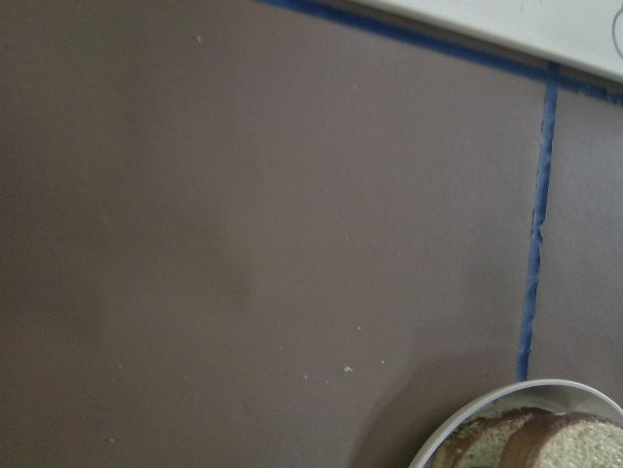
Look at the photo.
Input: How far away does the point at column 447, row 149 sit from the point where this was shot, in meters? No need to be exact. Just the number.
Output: 0.28
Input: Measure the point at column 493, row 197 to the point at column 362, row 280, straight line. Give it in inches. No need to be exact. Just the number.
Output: 4
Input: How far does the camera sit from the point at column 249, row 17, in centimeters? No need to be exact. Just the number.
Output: 24
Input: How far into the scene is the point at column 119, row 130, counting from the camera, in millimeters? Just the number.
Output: 224
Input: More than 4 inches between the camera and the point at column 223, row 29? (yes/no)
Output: Yes.
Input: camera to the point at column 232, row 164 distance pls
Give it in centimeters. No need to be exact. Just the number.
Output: 24
